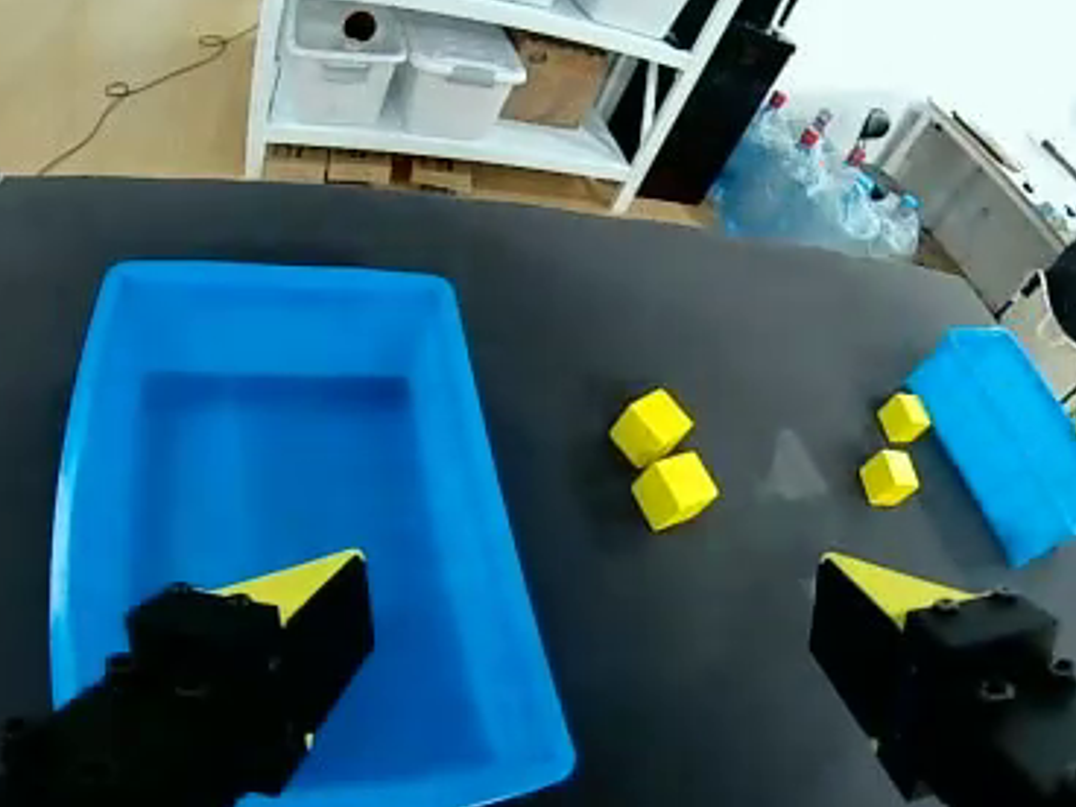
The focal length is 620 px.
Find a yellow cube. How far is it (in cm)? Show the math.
Location: (673, 486)
Edge pixels: (642, 505), (705, 474)
Apparent size = √((705 - 642)² + (505 - 474)²) = 70 px
True size ≈ 3.8 cm
Depth = focal length × true size / apparent size = 620 × 3.8 / 70 = 33.7 cm
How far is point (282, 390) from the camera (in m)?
0.290
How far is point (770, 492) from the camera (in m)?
0.382
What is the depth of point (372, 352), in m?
0.304
